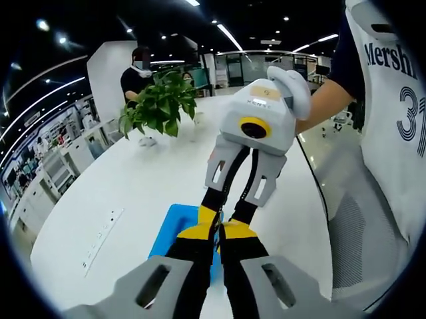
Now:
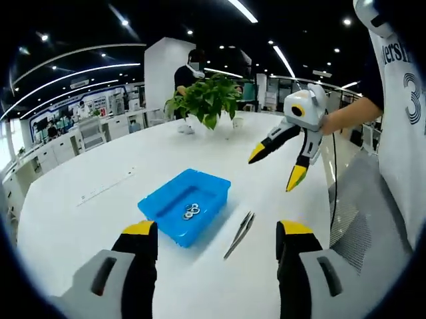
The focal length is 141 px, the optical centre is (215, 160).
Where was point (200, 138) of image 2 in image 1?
[165, 148]
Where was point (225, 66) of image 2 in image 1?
[170, 55]
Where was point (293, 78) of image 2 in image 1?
[240, 51]
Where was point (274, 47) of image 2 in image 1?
[218, 26]
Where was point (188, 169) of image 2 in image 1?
[171, 203]
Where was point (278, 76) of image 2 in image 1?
[225, 53]
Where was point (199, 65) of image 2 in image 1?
[144, 64]
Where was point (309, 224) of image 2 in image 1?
[304, 219]
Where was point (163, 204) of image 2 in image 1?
[164, 248]
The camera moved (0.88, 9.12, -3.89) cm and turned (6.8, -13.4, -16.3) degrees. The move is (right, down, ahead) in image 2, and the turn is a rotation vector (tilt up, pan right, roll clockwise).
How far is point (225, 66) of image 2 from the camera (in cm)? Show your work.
In image 1: (170, 55)
Lens distortion: too large to triangulate
Depth ≈ 438.9 cm
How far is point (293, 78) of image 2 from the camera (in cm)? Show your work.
In image 1: (240, 51)
Lens distortion: too large to triangulate
Depth ≈ 461.5 cm
